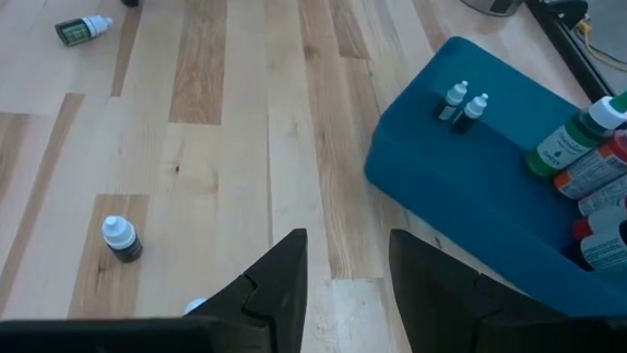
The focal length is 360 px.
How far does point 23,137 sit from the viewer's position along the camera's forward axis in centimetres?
28.1

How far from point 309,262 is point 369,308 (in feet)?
0.187

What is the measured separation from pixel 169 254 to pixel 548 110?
38.3 centimetres

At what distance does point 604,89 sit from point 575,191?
217mm

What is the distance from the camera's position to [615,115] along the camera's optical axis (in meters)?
0.304

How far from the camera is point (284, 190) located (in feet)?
1.005

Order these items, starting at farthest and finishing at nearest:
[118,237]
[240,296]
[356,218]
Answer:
1. [356,218]
2. [118,237]
3. [240,296]

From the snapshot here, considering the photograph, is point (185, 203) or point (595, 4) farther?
point (595, 4)

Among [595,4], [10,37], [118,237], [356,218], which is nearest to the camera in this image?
[118,237]

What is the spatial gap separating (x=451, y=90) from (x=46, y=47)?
39.8cm

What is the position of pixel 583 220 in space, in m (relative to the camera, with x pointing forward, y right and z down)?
(0.339, 0.261, 0.042)

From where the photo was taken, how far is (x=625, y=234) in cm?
27.5

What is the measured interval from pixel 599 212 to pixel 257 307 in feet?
1.246

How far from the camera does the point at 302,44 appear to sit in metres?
0.416

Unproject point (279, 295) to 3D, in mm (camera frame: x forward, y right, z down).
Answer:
(66, -6, 22)

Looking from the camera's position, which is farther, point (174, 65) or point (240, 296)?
point (174, 65)

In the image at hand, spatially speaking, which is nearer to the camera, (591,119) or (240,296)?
(240,296)

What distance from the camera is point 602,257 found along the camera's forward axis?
292mm

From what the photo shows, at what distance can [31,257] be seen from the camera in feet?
0.776

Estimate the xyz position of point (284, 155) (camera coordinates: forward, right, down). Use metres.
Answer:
(0.326, -0.026, -0.019)

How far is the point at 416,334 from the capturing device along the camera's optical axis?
8.4cm

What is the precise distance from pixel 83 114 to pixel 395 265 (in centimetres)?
31.1

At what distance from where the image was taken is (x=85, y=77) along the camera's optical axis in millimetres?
325
